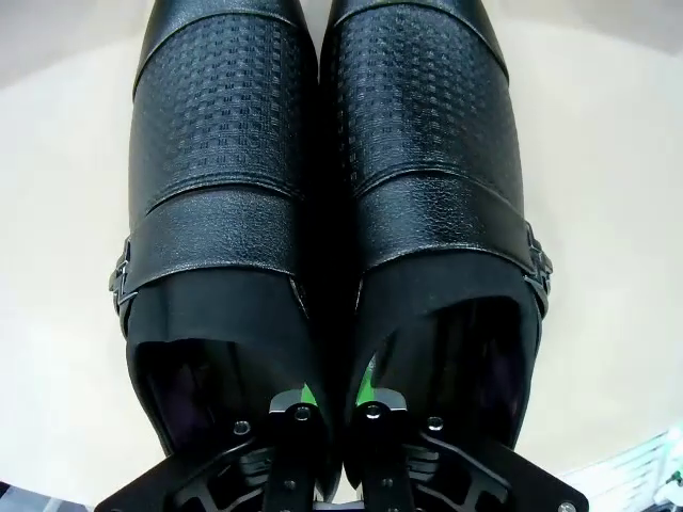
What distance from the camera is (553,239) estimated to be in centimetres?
19.2

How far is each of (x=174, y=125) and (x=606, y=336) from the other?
10.40 inches

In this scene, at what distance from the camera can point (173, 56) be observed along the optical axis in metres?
0.115

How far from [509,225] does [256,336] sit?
7.8 cm

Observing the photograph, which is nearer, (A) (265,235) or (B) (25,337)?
(A) (265,235)

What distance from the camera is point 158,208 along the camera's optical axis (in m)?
0.104

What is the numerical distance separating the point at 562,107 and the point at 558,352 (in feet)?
0.475

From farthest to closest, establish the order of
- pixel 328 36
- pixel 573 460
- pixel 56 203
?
pixel 573 460
pixel 56 203
pixel 328 36

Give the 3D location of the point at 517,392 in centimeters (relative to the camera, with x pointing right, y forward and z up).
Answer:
(5.7, 11.2, -4.2)

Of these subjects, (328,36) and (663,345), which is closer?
(328,36)

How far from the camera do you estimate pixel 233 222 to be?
0.099 metres

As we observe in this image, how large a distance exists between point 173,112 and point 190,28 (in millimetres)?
37

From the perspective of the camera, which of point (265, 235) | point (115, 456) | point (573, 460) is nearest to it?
point (265, 235)

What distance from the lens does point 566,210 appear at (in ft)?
0.620

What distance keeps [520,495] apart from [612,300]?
0.623 ft

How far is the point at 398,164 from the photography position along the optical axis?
0.110m

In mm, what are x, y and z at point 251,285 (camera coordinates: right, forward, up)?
(-22, 94, -6)

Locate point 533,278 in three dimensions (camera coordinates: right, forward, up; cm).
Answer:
(5.7, 10.6, -0.5)

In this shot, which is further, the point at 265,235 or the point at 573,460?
the point at 573,460

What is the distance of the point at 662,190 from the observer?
0.622 ft

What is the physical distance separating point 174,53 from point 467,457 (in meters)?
0.155

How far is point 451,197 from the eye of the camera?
105 millimetres

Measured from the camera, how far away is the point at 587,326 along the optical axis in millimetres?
206
